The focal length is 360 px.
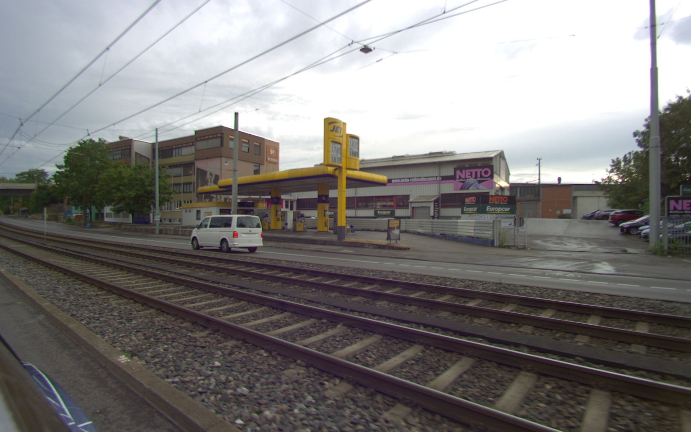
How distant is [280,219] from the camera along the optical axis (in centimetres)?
3836

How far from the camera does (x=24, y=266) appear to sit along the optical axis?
12892 mm

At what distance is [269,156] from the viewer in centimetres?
6842

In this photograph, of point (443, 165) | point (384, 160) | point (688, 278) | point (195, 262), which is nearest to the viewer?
point (688, 278)

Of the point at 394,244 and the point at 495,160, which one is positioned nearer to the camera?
the point at 394,244

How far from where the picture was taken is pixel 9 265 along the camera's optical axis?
1249 cm

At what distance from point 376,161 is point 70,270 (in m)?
53.4

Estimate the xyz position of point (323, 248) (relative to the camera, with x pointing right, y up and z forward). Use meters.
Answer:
(-1.08, -2.14, 23.56)

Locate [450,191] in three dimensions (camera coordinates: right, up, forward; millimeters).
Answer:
(14927, 3083, 48662)

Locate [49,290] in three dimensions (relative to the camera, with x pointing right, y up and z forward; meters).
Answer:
(-6.24, -1.58, 7.72)

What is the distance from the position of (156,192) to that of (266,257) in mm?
31284

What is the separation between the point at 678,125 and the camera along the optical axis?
29627mm

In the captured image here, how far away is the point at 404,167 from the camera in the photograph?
171 ft

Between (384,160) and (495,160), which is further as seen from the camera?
(384,160)

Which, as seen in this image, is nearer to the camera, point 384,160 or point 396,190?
point 396,190

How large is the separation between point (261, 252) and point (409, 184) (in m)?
36.4

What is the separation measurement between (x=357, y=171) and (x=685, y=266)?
17.6 metres

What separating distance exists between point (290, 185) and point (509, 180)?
40804mm

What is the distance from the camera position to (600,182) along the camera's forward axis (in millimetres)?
58463

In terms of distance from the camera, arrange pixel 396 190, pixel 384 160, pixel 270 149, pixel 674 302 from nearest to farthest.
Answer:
pixel 674 302, pixel 396 190, pixel 384 160, pixel 270 149

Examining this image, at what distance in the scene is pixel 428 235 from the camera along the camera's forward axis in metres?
30.0

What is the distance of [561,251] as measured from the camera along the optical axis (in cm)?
1982

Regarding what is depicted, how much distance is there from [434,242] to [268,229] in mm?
12977
